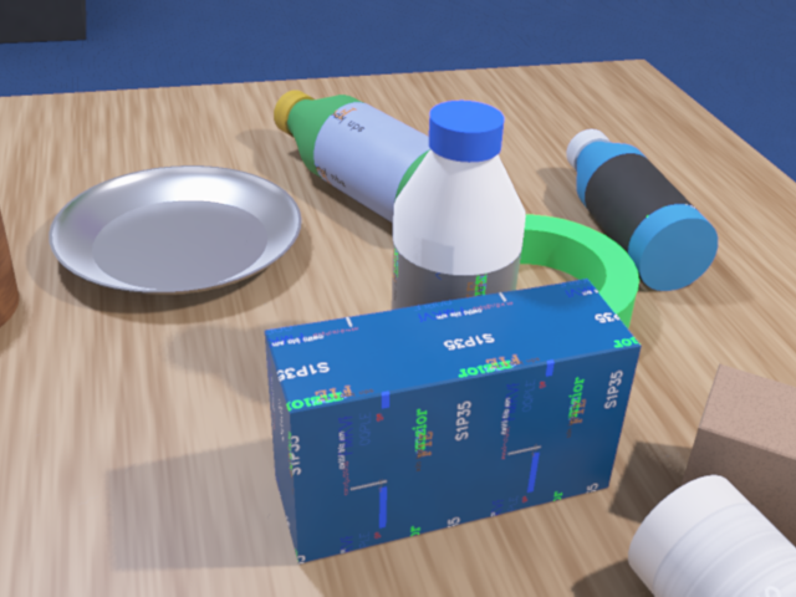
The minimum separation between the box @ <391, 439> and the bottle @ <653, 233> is 11.5cm.
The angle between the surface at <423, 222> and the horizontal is 62°.
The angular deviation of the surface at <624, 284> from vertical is 90°.
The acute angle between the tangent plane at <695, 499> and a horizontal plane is 12°.
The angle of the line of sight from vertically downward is 54°.
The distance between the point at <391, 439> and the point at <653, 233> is 23.0cm.
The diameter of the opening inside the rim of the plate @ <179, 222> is 13.3cm.
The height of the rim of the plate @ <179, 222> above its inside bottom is 1.3cm.
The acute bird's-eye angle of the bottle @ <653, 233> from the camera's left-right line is 76°.
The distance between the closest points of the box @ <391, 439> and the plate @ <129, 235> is 12.5cm.
